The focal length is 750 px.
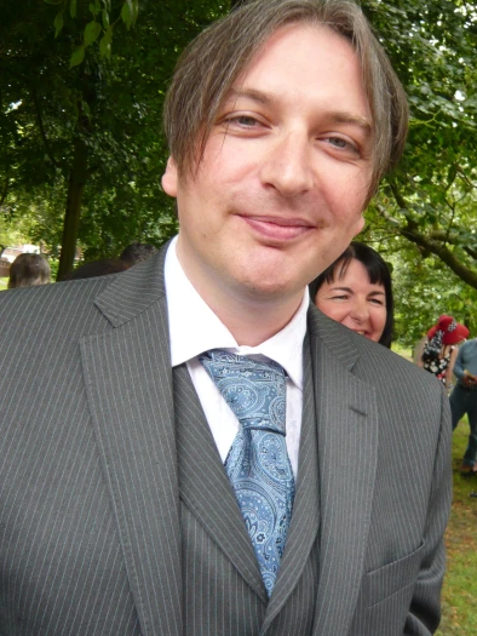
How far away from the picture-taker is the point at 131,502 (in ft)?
4.21

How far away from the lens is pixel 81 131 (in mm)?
7967

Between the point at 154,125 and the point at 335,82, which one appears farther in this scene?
the point at 154,125

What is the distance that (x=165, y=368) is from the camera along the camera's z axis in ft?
4.71

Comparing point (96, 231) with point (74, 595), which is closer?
point (74, 595)

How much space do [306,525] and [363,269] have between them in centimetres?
214

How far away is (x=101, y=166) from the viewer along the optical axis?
856 centimetres

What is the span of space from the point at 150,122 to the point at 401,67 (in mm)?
3195

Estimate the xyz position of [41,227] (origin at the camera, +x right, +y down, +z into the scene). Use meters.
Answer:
(-4.21, -1.94, 15.97)

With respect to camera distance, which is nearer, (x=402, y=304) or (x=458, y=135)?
(x=458, y=135)

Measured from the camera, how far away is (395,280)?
20155 mm

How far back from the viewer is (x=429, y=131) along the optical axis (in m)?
6.36

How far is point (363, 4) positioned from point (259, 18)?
4.58 m

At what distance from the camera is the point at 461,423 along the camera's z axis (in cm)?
1770

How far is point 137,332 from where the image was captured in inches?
58.5

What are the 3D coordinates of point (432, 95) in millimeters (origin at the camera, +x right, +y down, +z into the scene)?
(1501, -1723, 5957)

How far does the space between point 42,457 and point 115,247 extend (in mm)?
9632

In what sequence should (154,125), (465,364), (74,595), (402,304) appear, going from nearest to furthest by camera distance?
(74,595) < (154,125) < (465,364) < (402,304)

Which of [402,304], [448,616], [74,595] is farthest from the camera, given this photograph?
[402,304]

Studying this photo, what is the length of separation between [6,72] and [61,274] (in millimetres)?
3067

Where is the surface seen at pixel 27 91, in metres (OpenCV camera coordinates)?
(-1.93, -2.06, 6.86)

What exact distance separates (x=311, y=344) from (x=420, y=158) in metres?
5.60

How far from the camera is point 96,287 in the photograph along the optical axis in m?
1.60
